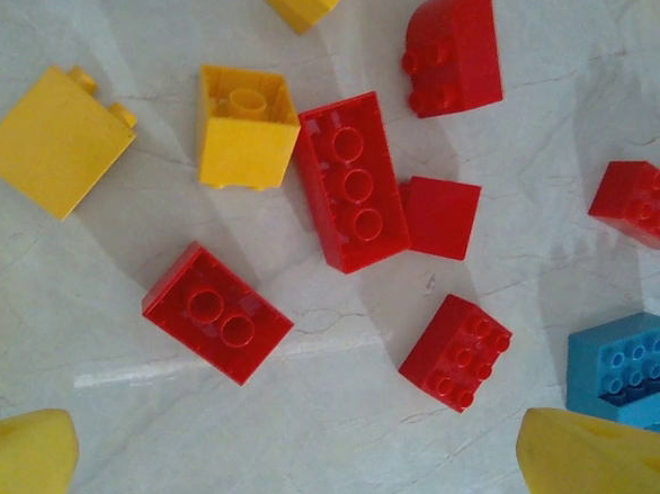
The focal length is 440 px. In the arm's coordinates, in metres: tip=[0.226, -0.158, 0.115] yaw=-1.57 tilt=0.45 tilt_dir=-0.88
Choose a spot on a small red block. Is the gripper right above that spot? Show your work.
Small red block: at (440, 207)
Going straight down, the gripper lands at: (222, 325)
Offset right in the image ≈ 0.092 m
Offset up in the image ≈ 0.042 m
Image right, in the arm's axes = (cos(yaw), sin(yaw)) = (cos(-1.57), sin(-1.57)) = (0.001, -1.000)
Image up, in the arm's axes = (-sin(yaw), cos(yaw)) = (1.000, 0.001)
Move = offset right * image right + offset up * image up = 0.092 * (0.001, -1.000) + 0.042 * (1.000, 0.001) = (0.042, -0.092) m
Goal = tip + move = (0.226, -0.158) + (0.042, -0.092) = (0.268, -0.250) m
Distance to move = sqrt(0.042^2 + (-0.092)^2) = 0.101 m
Lined up (within 0.02 m)? 0.101 >= 0.02, so no
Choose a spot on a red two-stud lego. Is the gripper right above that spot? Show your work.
Red two-stud lego: at (201, 303)
Going straight down, the gripper lands at: (222, 325)
Offset right in the image ≈ -0.007 m
Offset up in the image ≈ 0.008 m
Image right, in the arm's axes = (cos(yaw), sin(yaw)) = (cos(-1.57), sin(-1.57)) = (0.001, -1.000)
Image up, in the arm's axes = (-sin(yaw), cos(yaw)) = (1.000, 0.001)
Move = offset right * image right + offset up * image up = -0.007 * (0.001, -1.000) + 0.008 * (1.000, 0.001) = (0.008, 0.007) m
Goal = tip + move = (0.226, -0.158) + (0.008, 0.007) = (0.234, -0.151) m
Distance to move = sqrt(0.008^2 + 0.007^2) = 0.011 m
Lined up (within 0.02 m)? 0.011 < 0.02, so yes
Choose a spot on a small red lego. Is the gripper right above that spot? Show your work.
Small red lego: at (626, 204)
Going straight down, the gripper lands at: (222, 325)
Offset right in the image ≈ 0.209 m
Offset up in the image ≈ 0.041 m
Image right, in the arm's axes = (cos(yaw), sin(yaw)) = (cos(-1.57), sin(-1.57)) = (0.001, -1.000)
Image up, in the arm's axes = (-sin(yaw), cos(yaw)) = (1.000, 0.001)
Move = offset right * image right + offset up * image up = 0.209 * (0.001, -1.000) + 0.041 * (1.000, 0.001) = (0.041, -0.209) m
Goal = tip + move = (0.226, -0.158) + (0.041, -0.209) = (0.267, -0.367) m
Distance to move = sqrt(0.041^2 + (-0.209)^2) = 0.213 m
Lined up (within 0.02 m)? 0.213 >= 0.02, so no
